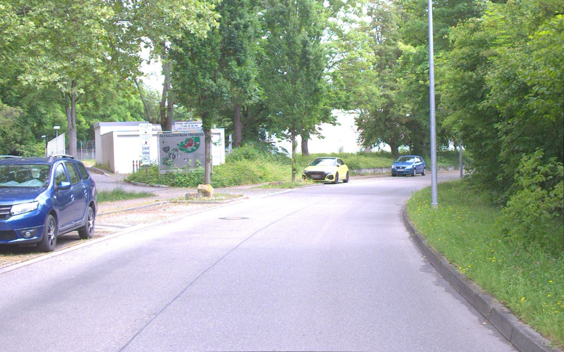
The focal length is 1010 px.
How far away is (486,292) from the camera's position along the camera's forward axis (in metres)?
10.5

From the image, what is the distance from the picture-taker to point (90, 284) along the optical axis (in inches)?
483

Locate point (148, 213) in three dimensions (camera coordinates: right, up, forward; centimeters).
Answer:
(-348, -107, 2669)

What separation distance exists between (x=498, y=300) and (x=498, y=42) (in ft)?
47.7

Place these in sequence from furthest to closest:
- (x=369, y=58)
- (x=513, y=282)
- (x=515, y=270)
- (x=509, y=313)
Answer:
(x=369, y=58)
(x=515, y=270)
(x=513, y=282)
(x=509, y=313)

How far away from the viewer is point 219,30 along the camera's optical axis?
1325 inches

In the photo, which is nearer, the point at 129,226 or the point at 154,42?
the point at 129,226

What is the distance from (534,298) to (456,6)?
107ft

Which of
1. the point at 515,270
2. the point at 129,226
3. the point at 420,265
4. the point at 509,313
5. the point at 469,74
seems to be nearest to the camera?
the point at 509,313

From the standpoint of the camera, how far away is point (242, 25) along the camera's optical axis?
33.6 metres

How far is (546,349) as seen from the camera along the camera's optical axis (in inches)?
299

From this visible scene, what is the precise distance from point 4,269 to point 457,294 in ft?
19.9

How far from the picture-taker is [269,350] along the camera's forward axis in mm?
8169

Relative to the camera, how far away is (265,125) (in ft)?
232

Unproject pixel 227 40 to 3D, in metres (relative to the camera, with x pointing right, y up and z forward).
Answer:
(-1.74, 4.35, 33.37)

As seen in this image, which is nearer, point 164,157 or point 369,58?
point 164,157

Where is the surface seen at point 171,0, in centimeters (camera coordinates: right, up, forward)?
(-306, 483, 2833)

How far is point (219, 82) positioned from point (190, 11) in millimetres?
7042

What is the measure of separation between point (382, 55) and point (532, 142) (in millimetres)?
52727

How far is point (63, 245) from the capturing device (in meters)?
16.4

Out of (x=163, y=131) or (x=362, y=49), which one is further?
(x=362, y=49)

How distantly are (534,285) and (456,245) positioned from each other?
12.5ft

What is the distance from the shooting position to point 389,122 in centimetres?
7826
